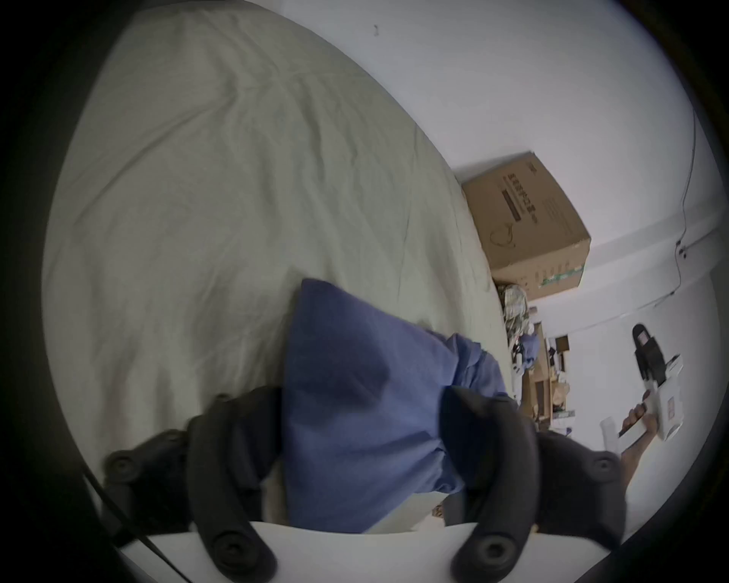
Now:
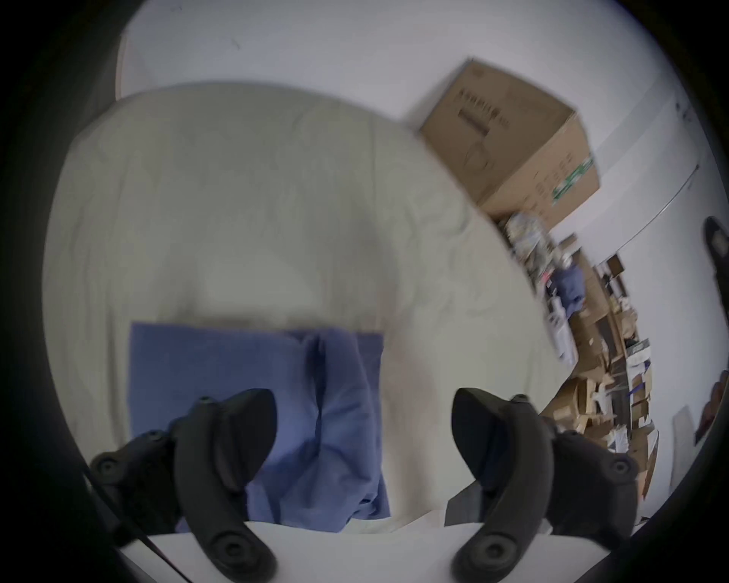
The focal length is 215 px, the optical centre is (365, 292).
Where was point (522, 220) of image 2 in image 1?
[516, 292]
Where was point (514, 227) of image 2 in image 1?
[509, 295]
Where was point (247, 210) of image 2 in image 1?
[426, 241]
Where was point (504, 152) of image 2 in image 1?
[525, 241]
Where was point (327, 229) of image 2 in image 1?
[454, 276]
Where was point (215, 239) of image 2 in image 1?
[419, 259]
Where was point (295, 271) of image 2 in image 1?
[450, 304]
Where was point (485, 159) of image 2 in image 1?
[509, 238]
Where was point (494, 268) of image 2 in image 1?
[496, 323]
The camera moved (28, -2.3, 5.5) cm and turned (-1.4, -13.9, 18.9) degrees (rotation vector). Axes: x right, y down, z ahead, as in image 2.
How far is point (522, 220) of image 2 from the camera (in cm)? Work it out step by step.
Same point in image 1: (516, 292)
Lens distortion: too large to triangulate
Estimated depth ≈ 57.9 cm
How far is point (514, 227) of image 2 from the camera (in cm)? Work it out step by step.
Same point in image 1: (509, 295)
Lens distortion: too large to triangulate
Estimated depth ≈ 58.2 cm
